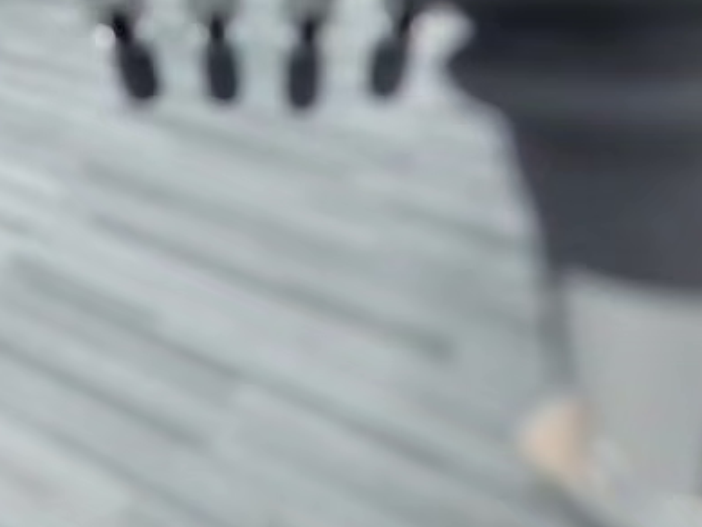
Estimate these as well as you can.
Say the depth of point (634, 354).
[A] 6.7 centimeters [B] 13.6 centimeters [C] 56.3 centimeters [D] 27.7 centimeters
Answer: [B] 13.6 centimeters
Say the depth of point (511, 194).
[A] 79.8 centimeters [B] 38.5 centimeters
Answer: [A] 79.8 centimeters
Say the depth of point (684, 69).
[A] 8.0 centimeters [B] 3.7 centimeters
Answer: [A] 8.0 centimeters
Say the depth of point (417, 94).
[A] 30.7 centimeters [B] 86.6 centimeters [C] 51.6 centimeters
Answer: [B] 86.6 centimeters
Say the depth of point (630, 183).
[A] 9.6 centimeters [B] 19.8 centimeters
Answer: [A] 9.6 centimeters
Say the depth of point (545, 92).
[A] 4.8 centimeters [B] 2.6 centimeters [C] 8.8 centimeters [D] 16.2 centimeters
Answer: [C] 8.8 centimeters
